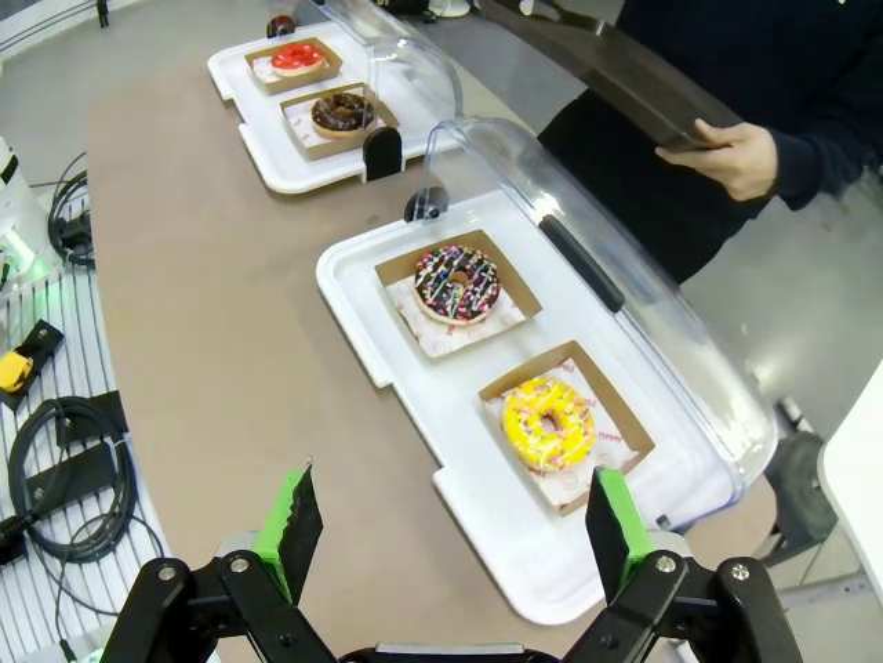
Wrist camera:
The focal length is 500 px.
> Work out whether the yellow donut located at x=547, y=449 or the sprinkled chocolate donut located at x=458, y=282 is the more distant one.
the sprinkled chocolate donut
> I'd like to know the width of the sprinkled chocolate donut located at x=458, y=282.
approximately 0.090 meters
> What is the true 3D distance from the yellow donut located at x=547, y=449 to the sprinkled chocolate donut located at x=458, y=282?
approximately 0.204 meters
